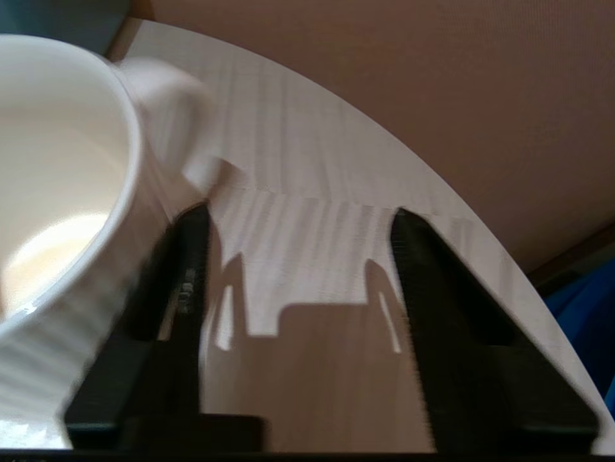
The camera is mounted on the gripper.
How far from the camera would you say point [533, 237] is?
roughly 51.1 cm

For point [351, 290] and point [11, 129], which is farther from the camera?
point [351, 290]

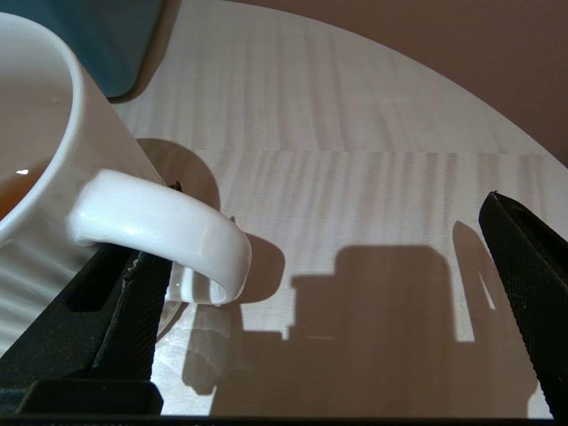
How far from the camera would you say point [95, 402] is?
roughly 5.9 cm

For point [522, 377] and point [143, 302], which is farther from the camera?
point [522, 377]

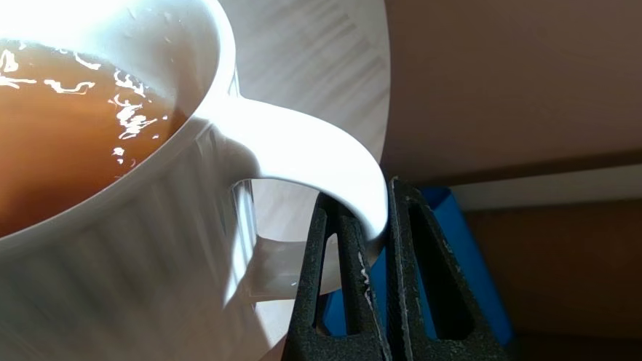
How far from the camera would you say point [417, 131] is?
roughly 69.3 cm

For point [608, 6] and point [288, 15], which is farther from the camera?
point [608, 6]

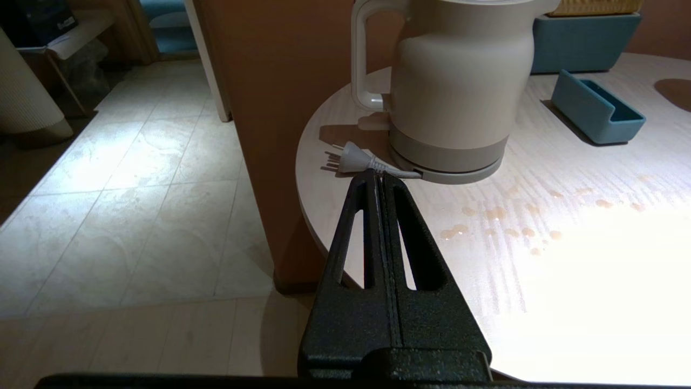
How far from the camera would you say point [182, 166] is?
roughly 167.7 cm

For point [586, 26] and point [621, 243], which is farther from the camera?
point [586, 26]

